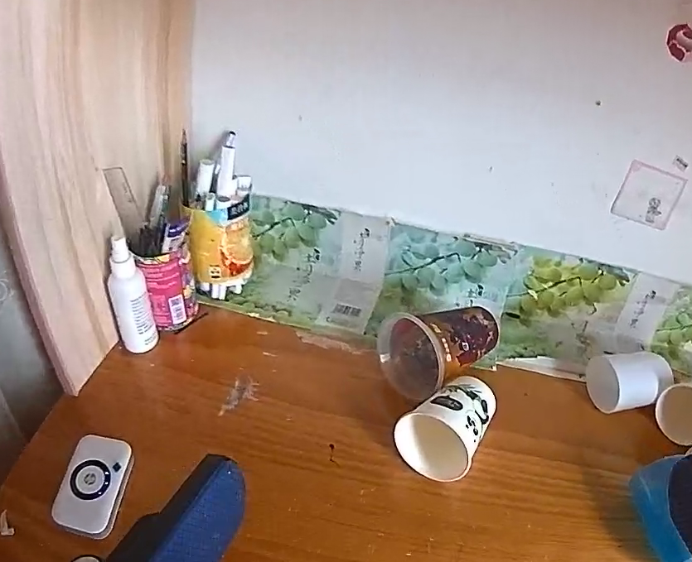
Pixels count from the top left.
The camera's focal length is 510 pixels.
How far away does the point at <141, 244> sit from the point where this was shot (millimetres)?
500
How far away does the point at <170, 160> sit from the point where this was shot (millimetres)?
581
How far away does the point at <527, 126> sit from the point where this was shot (millimetres)?
498
How far away does the point at <299, 219> sit from the point where this was shot (millimetres)?
642
